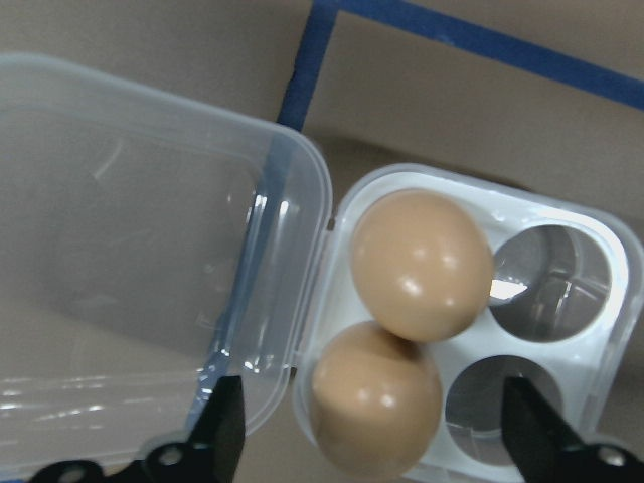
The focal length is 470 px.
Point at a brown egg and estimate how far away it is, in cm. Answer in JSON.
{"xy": [421, 256], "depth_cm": 13.1}
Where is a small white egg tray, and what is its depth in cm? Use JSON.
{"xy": [580, 362], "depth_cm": 16.1}
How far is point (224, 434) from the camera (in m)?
0.12
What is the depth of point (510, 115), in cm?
17.7
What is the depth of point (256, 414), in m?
0.20
